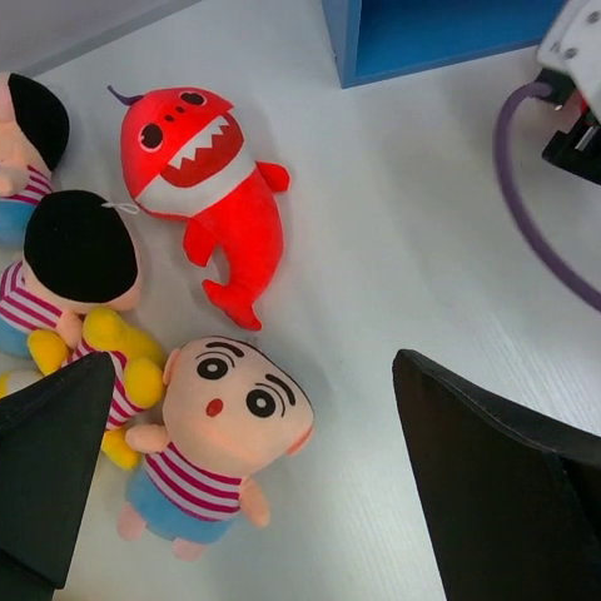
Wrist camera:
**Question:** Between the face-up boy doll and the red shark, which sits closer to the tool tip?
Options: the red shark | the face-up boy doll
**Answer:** the face-up boy doll

